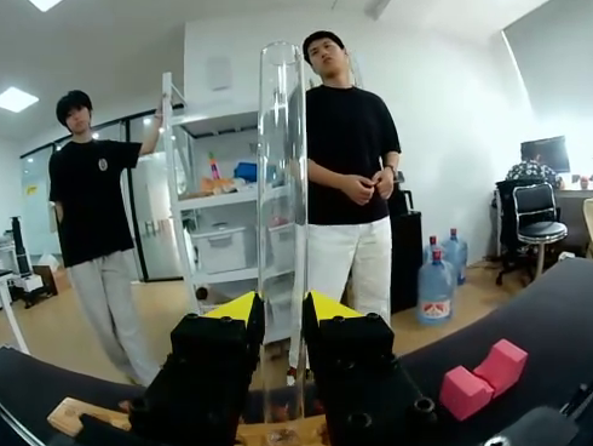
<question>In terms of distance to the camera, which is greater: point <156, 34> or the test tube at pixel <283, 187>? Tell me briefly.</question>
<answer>point <156, 34></answer>
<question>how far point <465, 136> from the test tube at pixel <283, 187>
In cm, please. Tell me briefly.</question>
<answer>Best guess: 247 cm.</answer>
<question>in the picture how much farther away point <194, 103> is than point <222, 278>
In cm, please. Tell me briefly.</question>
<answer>The gap is 35 cm.</answer>
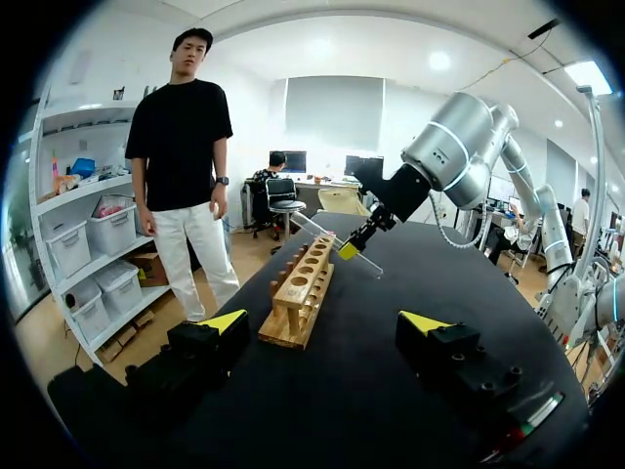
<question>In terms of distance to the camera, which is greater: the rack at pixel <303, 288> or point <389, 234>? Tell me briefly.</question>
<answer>point <389, 234></answer>
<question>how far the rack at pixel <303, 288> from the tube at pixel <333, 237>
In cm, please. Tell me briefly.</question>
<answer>Best guess: 18 cm.</answer>
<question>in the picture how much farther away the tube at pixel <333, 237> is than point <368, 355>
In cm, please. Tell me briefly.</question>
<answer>The gap is 17 cm.</answer>
